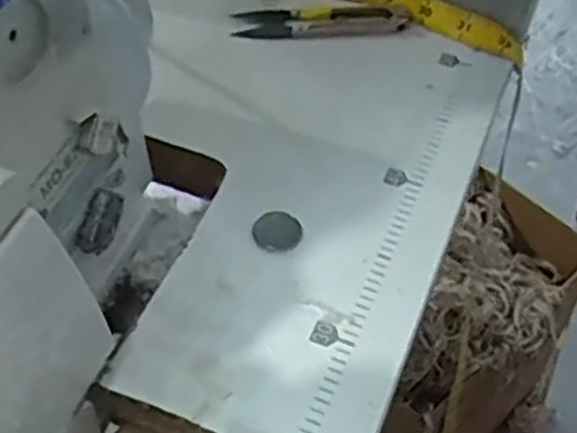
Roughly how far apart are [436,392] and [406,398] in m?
0.030

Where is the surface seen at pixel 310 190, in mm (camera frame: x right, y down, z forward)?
(11, -13, 386)

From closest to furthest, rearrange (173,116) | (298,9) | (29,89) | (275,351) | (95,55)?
(29,89)
(95,55)
(275,351)
(173,116)
(298,9)

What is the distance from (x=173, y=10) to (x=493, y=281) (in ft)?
1.685

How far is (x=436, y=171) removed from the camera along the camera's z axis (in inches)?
15.35

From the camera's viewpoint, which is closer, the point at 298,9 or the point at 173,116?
the point at 173,116

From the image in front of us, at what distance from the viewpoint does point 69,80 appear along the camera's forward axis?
0.291m

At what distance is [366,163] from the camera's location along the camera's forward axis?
401 mm

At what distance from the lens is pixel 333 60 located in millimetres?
447

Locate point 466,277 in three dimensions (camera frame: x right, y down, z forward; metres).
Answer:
(0.183, 0.063, 0.821)

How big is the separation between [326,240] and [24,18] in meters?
0.171

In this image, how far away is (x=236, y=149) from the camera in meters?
0.399

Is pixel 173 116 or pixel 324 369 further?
pixel 173 116

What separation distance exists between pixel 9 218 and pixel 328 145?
19.3 cm

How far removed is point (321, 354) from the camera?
33.2cm

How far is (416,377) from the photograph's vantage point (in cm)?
73.1

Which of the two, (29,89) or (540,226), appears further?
(540,226)

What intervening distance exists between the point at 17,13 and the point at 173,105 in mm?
163

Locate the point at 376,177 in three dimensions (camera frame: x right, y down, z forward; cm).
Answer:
(4.4, -2.0, 39.5)

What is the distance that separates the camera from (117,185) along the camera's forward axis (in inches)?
13.41

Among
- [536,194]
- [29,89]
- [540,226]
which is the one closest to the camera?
[29,89]

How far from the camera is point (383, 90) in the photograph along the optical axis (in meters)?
0.438

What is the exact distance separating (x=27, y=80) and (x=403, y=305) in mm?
181
